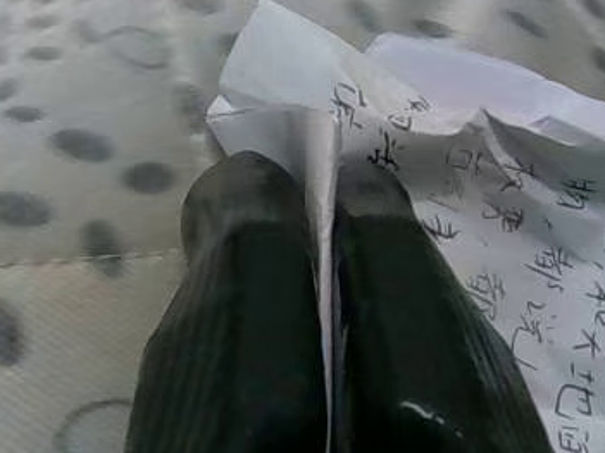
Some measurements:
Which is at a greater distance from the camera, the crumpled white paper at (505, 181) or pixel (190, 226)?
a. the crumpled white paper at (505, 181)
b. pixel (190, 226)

a. the crumpled white paper at (505, 181)

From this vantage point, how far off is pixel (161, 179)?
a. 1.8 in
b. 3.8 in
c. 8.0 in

b. 3.8 in

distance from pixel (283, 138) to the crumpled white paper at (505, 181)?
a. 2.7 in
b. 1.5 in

b. 1.5 in

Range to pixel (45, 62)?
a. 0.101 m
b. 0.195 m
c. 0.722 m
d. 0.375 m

a. 0.101 m

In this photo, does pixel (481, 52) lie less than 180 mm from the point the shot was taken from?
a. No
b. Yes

b. Yes

